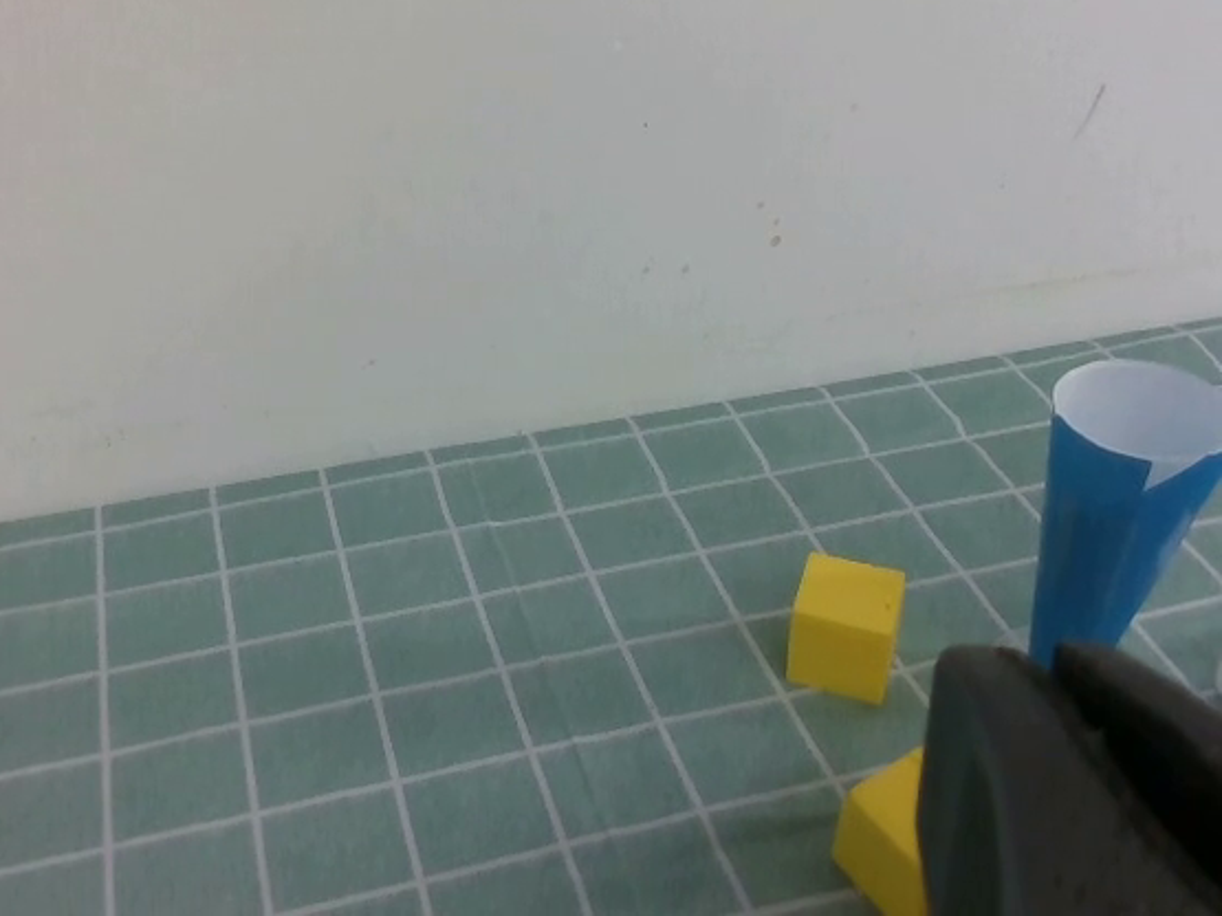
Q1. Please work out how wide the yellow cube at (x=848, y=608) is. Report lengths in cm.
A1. 3.8 centimetres

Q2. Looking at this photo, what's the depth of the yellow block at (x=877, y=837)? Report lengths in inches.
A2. 17.2 inches

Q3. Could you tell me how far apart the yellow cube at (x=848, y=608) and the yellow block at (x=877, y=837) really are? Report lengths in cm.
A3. 10.6 centimetres

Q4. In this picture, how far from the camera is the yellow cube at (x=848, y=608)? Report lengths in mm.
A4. 522 millimetres

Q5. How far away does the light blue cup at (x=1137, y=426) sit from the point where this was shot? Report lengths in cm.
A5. 46.7 centimetres

